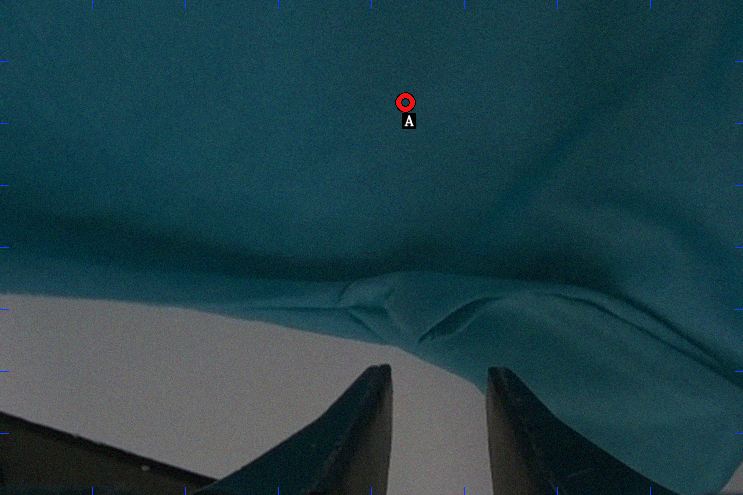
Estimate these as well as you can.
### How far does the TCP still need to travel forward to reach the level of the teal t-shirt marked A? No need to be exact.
~11 cm

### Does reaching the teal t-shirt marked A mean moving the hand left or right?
left

